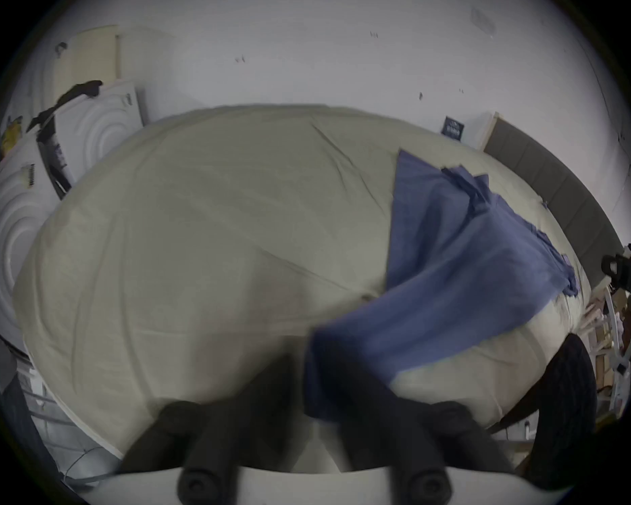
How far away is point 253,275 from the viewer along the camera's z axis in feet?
0.490

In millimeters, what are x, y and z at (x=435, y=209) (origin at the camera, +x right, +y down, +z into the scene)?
(152, -55, 209)

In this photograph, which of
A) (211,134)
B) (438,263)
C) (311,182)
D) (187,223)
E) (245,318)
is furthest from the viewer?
(211,134)

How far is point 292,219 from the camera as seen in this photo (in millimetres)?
193

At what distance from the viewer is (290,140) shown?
33.5cm

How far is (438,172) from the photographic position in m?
0.299

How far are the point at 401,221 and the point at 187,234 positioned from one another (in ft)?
0.772

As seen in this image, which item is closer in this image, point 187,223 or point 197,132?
point 187,223

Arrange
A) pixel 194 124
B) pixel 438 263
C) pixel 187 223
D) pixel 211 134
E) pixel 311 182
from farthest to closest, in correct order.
pixel 194 124, pixel 211 134, pixel 311 182, pixel 187 223, pixel 438 263

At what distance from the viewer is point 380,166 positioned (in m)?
0.301

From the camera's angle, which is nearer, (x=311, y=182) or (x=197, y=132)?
(x=311, y=182)

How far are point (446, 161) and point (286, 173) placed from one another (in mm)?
468

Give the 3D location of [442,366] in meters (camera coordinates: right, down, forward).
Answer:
(0.102, 0.090, 0.113)

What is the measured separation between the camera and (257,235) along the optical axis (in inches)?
6.90

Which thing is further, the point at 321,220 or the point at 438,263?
the point at 321,220

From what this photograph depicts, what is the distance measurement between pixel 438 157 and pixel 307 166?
1.334ft

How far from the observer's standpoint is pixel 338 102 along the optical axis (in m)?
0.806

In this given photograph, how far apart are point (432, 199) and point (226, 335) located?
284mm

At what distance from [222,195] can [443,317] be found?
258 millimetres

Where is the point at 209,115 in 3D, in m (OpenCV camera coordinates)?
(-0.377, -0.490, 0.504)

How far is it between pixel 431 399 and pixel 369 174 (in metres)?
0.289

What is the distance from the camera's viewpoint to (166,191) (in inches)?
8.22

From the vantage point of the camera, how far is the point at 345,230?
0.192 m
